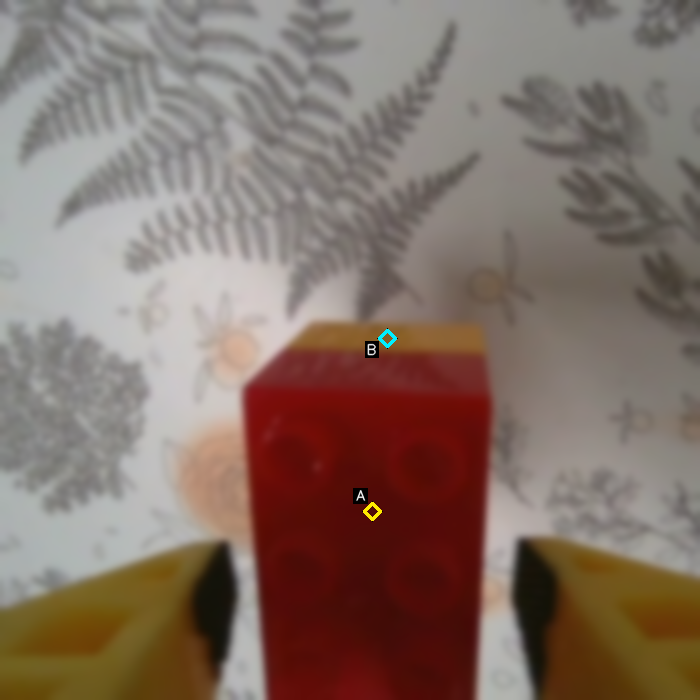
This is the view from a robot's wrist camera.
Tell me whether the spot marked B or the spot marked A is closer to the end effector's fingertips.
the spot marked A
